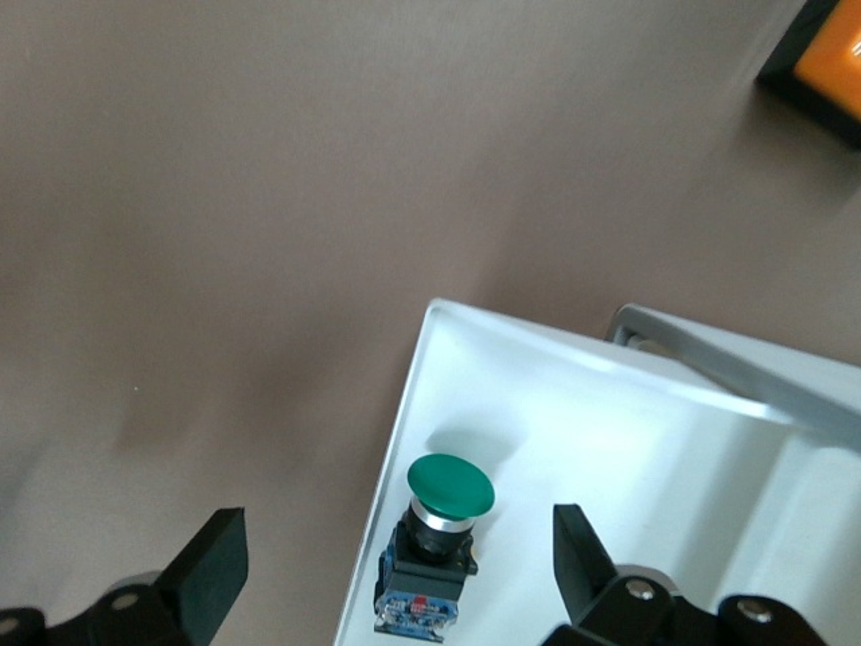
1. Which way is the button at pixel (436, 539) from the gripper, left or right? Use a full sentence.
To line up with the button at pixel (436, 539), the gripper must shift right.
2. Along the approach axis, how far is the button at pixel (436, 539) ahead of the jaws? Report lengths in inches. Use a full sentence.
Moving straight along its axis, the tool tip reaches the level of the button at pixel (436, 539) after 2 in.
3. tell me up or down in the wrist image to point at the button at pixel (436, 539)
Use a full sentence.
Per the wrist feed, pointing the jaws at the button at pixel (436, 539) needs a move down.
